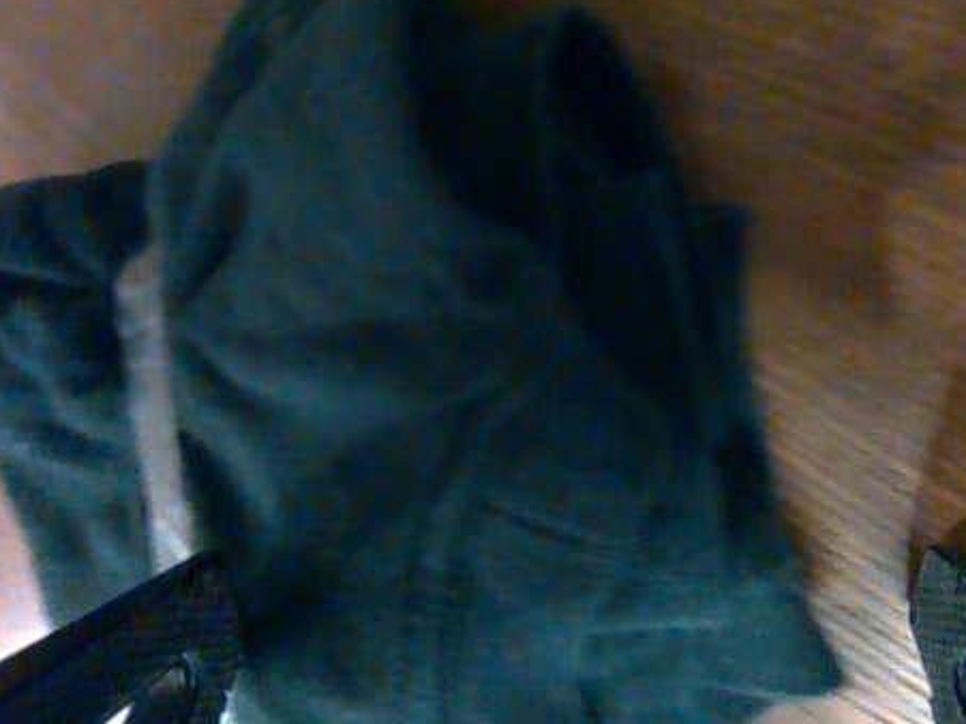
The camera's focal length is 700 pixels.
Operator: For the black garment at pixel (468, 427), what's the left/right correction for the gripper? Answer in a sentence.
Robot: Measured left/right from the fingertips, the black garment at pixel (468, 427) sits 14 mm left.
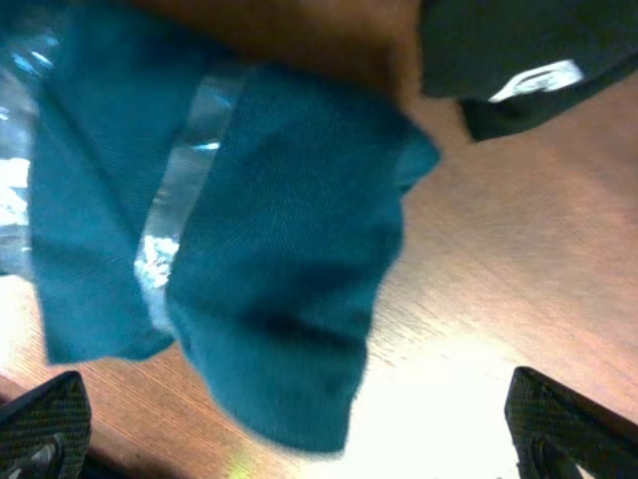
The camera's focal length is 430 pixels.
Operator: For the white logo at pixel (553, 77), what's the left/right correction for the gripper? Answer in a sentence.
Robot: Measured left/right from the fingertips, the white logo at pixel (553, 77) sits 81 mm right.
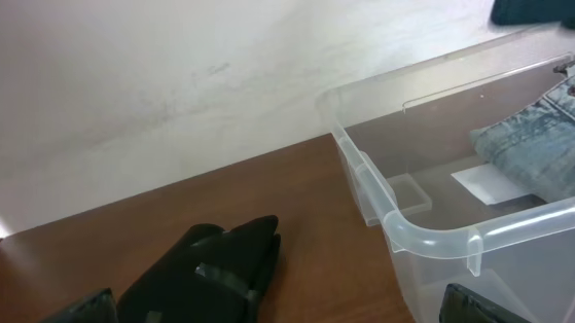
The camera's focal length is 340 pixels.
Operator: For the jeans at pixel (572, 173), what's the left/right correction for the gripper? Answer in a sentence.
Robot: Measured left/right from the fingertips, the jeans at pixel (572, 173) sits 232 mm right.
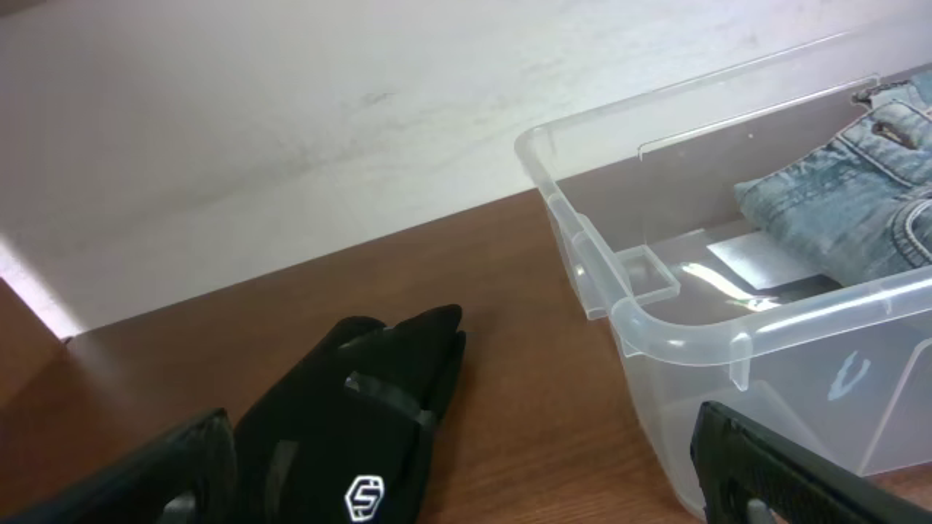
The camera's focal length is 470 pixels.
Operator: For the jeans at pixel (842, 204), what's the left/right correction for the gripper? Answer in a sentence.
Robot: Measured left/right from the fingertips, the jeans at pixel (842, 204) sits 242 mm right.
